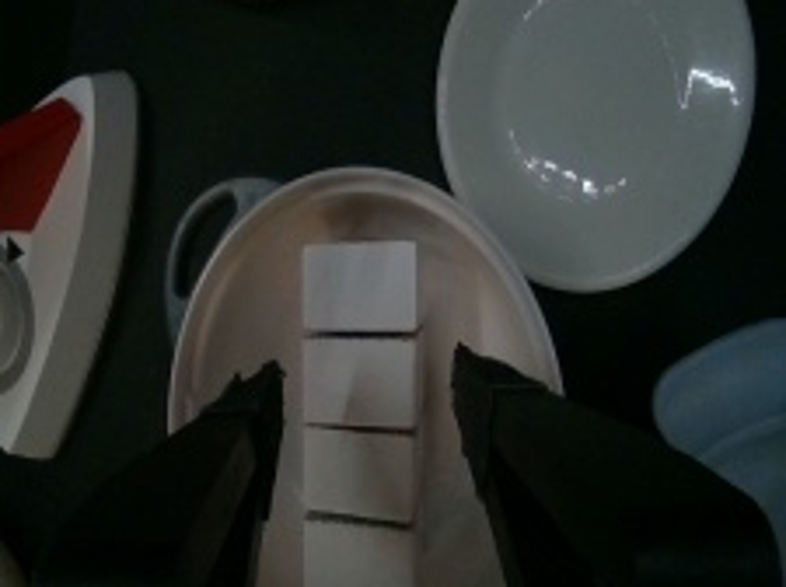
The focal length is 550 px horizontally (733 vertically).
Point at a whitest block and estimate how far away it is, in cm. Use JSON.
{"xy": [368, 284], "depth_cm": 16.6}
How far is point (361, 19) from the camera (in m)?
0.213
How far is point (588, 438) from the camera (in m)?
0.093
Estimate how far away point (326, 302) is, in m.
0.170
